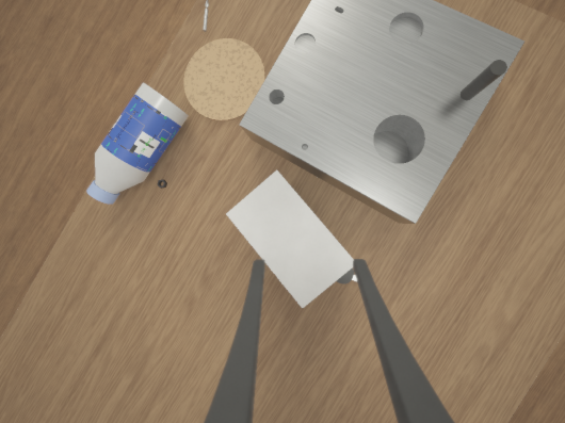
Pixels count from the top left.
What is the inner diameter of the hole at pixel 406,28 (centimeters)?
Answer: 3.2
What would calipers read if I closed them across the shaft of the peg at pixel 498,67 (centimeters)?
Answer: 1.2
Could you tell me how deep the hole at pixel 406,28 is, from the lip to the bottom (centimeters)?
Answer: 0.6
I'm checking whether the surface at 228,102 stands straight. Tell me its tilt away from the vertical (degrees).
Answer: 90
